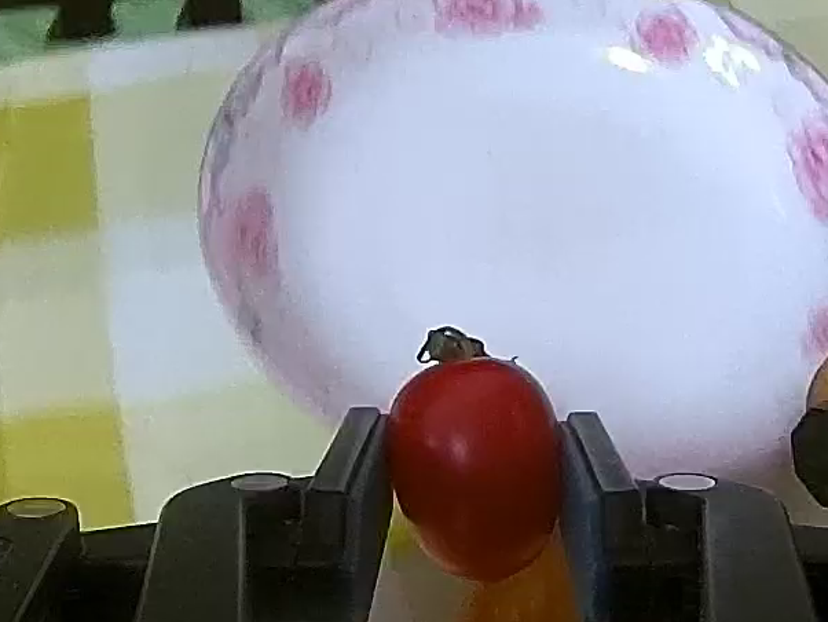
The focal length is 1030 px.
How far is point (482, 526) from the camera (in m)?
0.143
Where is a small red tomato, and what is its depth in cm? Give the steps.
Location: (475, 453)
Edges: (426, 550), (526, 371)
Size in the image = sqrt((526 - 426)^2 + (550 - 371)^2) = 205 px
True size: about 3.1 cm
Depth = focal length * true size / size in the image = 1030 * 3.1 / 205 = 15.6 cm
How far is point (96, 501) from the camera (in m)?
0.227
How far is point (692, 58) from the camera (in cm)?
31.1
